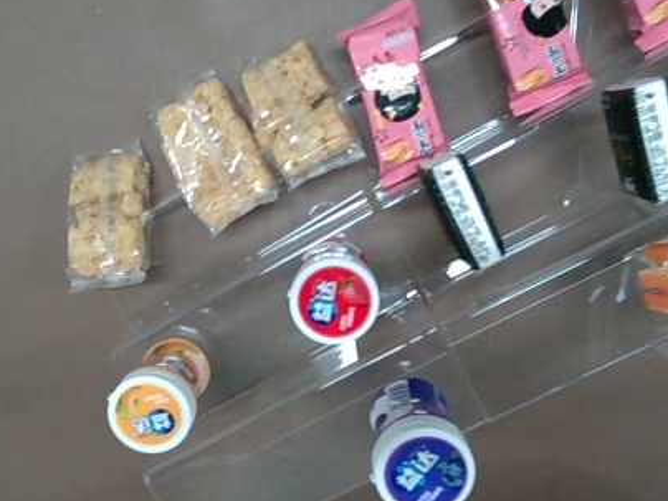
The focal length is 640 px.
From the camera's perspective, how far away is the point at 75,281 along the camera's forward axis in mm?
509

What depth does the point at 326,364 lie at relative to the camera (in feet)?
1.859

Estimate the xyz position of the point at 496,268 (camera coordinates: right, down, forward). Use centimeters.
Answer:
(14.0, 1.7, 55.6)

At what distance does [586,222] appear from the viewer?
1.801 ft

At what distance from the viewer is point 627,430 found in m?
0.582

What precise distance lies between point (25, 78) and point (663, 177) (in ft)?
1.614

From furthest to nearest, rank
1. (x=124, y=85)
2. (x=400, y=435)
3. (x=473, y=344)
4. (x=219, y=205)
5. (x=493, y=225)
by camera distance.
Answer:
(x=473, y=344) → (x=124, y=85) → (x=219, y=205) → (x=493, y=225) → (x=400, y=435)

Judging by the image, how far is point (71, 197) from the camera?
1.703ft

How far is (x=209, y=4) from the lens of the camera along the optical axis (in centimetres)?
52.5

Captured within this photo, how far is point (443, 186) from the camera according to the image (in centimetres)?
40.4

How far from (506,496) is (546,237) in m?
0.248

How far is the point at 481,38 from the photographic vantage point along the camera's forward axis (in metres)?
0.526

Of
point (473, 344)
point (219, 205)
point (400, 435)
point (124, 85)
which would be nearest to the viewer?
point (400, 435)

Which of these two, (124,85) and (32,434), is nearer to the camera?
(124,85)

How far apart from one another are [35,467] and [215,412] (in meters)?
0.192

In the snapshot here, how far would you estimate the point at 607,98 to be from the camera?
1.417 ft

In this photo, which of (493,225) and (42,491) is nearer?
(493,225)

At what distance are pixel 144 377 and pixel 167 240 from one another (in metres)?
0.183

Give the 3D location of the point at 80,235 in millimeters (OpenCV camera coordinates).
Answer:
(-205, -12, 508)

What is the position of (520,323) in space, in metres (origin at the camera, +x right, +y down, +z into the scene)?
(0.164, 0.065, 0.568)

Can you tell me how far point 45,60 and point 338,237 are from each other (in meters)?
0.287

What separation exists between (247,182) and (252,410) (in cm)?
21.4

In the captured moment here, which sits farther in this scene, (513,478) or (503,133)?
(513,478)
